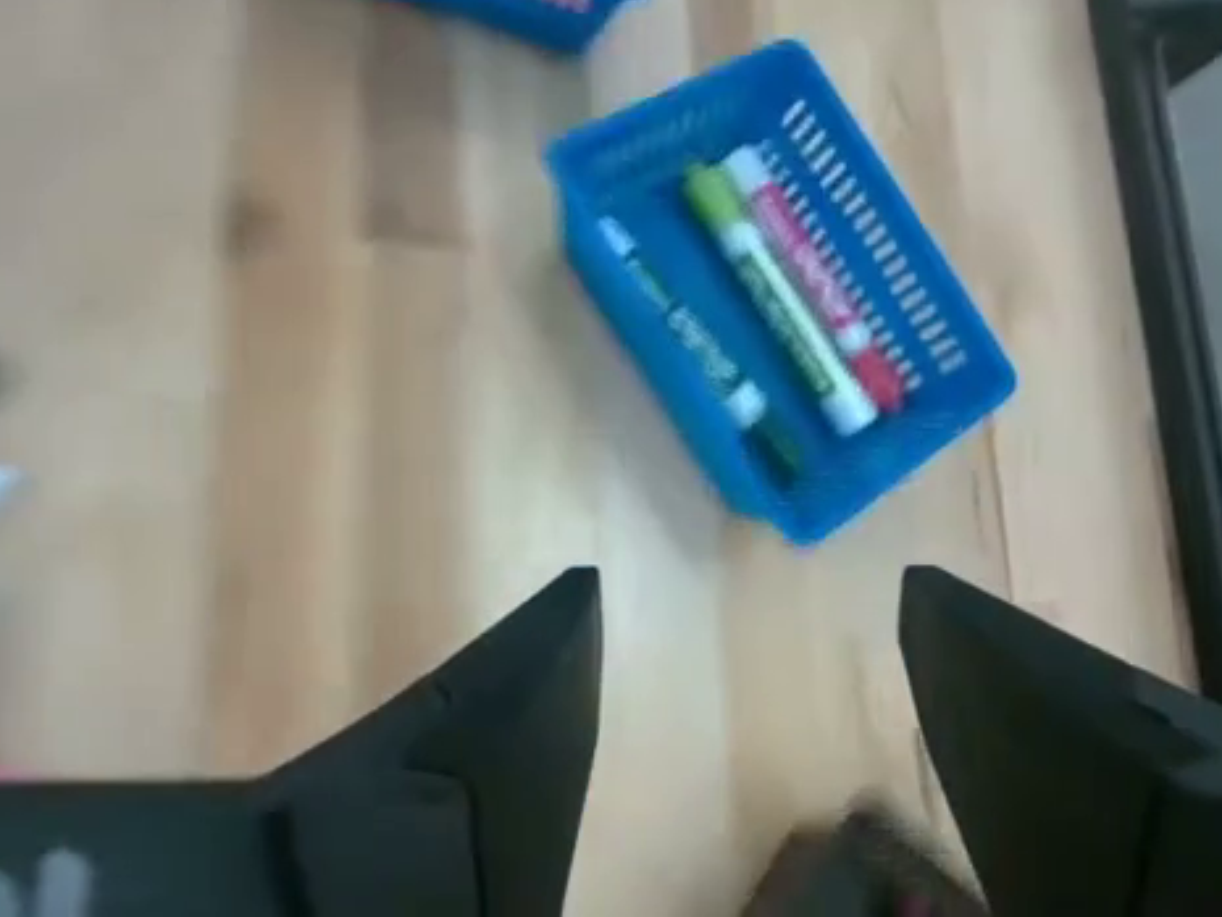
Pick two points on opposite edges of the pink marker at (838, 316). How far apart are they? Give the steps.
True size ≈ 12.0 cm
Endpoints: (733, 151), (897, 408)
Size in pixels = sqrt((897 - 733)^2 + (408 - 151)^2) = 305 px
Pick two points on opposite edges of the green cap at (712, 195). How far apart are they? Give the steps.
True size ≈ 2.6 cm
Endpoints: (698, 166), (728, 225)
Size in pixels = sqrt((728 - 698)^2 + (225 - 166)^2) = 66 px
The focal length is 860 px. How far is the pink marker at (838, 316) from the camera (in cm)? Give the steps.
Distance from the camera = focal length * true size / size in pixels = 860 * 12.0 / 305 = 33.8 cm
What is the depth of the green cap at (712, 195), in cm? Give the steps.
Distance from the camera = focal length * true size / size in pixels = 860 * 2.6 / 66 = 33.9 cm
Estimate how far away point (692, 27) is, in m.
0.364
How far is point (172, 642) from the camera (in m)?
0.259
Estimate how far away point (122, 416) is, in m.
0.267
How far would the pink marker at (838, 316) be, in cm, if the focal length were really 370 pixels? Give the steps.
Distance from the camera = focal length * true size / size in pixels = 370 * 12.0 / 305 = 14.6 cm
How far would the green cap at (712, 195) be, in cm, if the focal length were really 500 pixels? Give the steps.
Distance from the camera = focal length * true size / size in pixels = 500 * 2.6 / 66 = 19.7 cm
